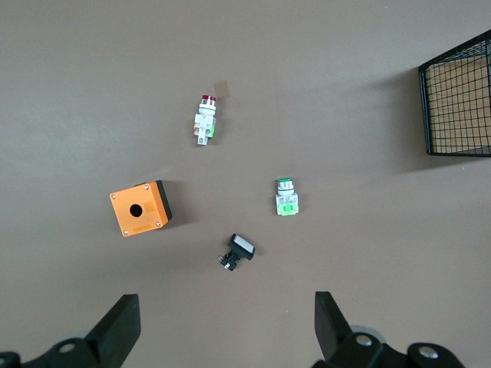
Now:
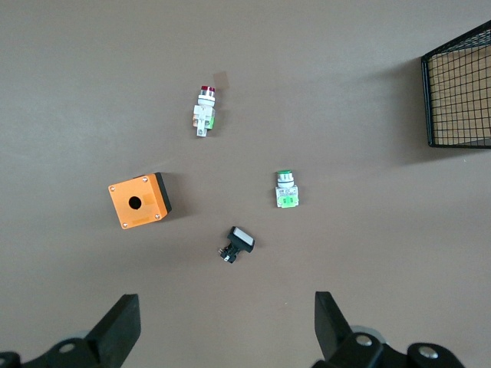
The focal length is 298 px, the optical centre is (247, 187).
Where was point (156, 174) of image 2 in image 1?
[157, 182]
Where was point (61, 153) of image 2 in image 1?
[63, 161]
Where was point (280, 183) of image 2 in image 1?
[280, 191]
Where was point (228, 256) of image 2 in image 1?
[228, 264]
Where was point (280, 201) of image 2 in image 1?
[280, 208]
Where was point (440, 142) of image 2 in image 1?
[439, 150]
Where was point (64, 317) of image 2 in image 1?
[64, 324]
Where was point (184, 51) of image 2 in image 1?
[185, 61]
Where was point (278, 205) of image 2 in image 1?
[278, 213]
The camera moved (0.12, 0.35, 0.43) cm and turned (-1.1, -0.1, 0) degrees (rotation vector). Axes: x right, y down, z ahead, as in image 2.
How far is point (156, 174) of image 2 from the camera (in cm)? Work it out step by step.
Match in image 1: (157, 182)
Lens distortion: small
Corrected for the turn = (157, 182) rotated by (1.1, 0.1, 0) degrees = (158, 176)
Disparity in x = 158 − 156 = 2 px, too small to triangulate
Depth by eye ≈ 53.5 cm
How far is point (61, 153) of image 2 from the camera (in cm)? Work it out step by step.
Match in image 1: (63, 161)
Lens distortion: small
Corrected for the turn = (63, 161) rotated by (1.1, 0.1, 0) degrees = (63, 155)
Disparity in x = 63 − 61 = 2 px, too small to triangulate
Depth by eye ≈ 54.3 cm
